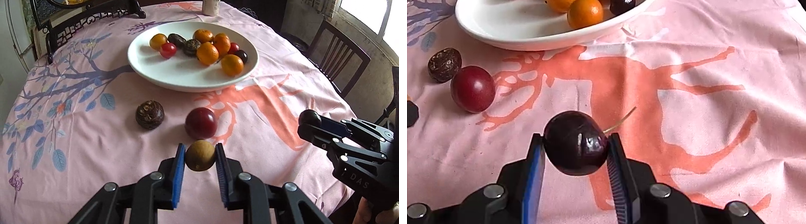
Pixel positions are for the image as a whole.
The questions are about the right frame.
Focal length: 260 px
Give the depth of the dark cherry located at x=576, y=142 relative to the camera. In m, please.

About 0.108 metres.

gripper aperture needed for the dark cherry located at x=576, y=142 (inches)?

Probably around 1.0 inches.

